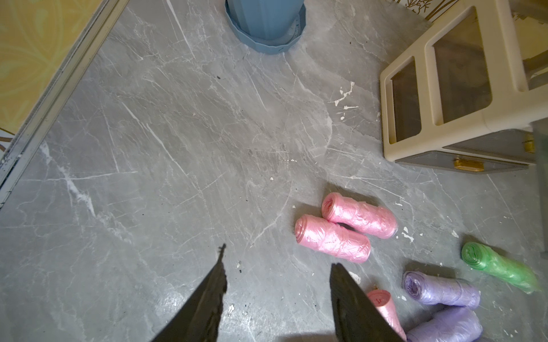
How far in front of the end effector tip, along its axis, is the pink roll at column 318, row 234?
11.9 cm
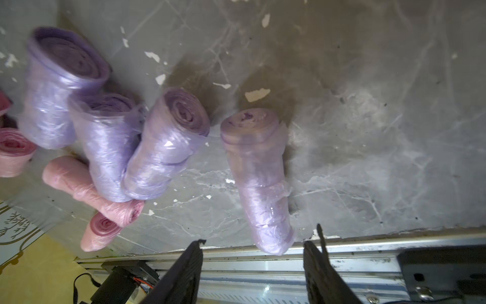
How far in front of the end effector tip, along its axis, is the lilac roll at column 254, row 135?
2.0 cm
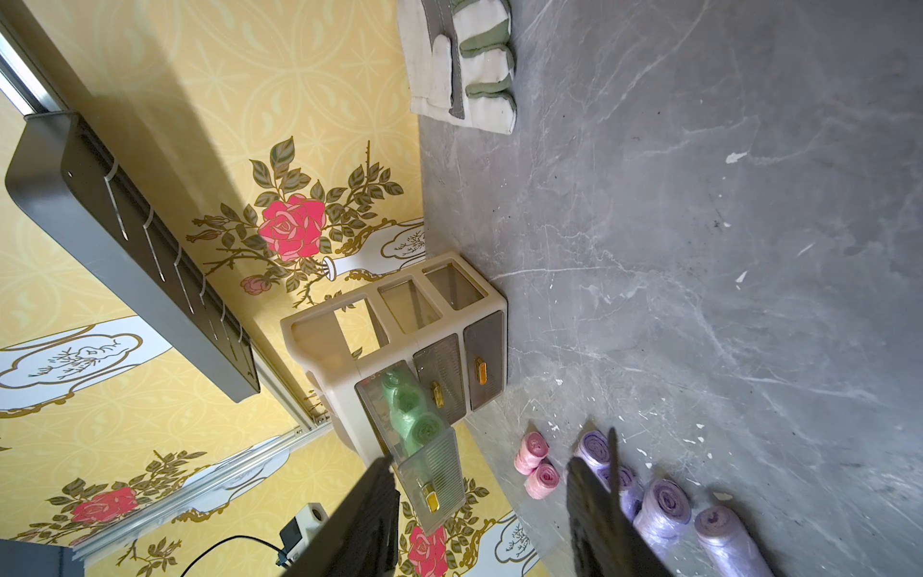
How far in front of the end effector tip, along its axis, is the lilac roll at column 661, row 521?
11.5 cm
